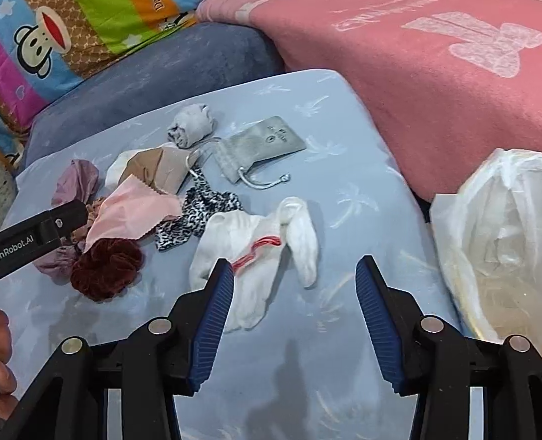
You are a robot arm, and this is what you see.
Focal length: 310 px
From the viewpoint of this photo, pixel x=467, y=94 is 29.8 centimetres away.
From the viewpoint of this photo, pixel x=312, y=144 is 33.2 centimetres away.
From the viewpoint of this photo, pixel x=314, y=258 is 23.1 centimetres away.
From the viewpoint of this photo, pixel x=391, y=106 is 43.3 centimetres away.
